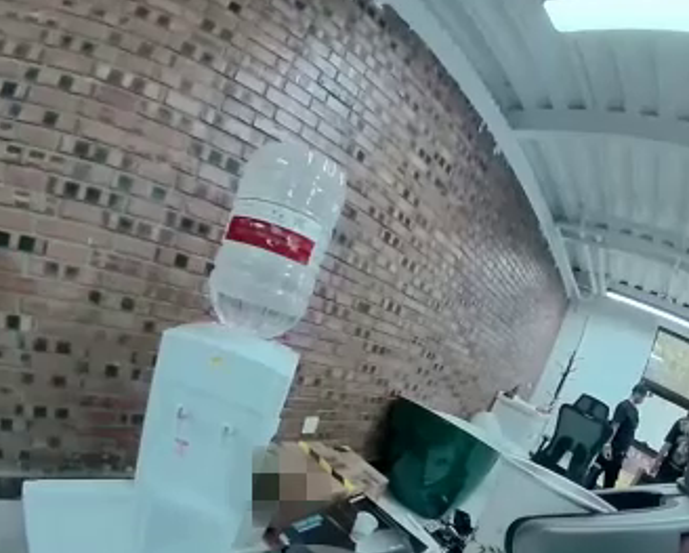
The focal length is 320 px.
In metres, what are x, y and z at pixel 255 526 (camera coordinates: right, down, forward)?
(-0.282, 0.864, 0.843)

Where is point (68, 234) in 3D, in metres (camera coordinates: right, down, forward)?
(-0.741, -0.171, 0.700)

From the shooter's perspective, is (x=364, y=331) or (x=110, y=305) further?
(x=364, y=331)

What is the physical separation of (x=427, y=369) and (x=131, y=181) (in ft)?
6.210

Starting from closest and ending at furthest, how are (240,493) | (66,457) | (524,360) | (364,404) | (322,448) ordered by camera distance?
(240,493) → (66,457) → (322,448) → (364,404) → (524,360)

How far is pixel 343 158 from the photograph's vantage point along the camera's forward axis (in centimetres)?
130.5

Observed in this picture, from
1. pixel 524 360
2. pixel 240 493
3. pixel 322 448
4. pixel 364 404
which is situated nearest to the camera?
pixel 240 493

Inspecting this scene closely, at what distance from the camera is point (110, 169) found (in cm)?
76.4

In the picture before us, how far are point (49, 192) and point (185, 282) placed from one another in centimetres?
48.8

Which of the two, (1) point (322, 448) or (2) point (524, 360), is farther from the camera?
(2) point (524, 360)

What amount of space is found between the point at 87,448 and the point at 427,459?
65.11 inches

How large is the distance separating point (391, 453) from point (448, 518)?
511 mm

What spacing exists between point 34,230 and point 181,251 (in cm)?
43.9

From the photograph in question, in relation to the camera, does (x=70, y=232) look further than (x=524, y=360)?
No

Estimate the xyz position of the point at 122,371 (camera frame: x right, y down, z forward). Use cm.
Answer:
(-70.8, 27.1, 82.5)

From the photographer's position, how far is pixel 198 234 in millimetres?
966

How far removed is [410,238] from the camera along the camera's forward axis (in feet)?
5.433

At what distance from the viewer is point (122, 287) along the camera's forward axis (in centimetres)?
81.7

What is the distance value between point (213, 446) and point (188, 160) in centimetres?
83.3

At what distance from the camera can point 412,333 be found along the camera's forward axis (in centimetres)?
182.5

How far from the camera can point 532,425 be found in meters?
2.858

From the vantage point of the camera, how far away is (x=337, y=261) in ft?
4.477

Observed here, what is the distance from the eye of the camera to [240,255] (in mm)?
641
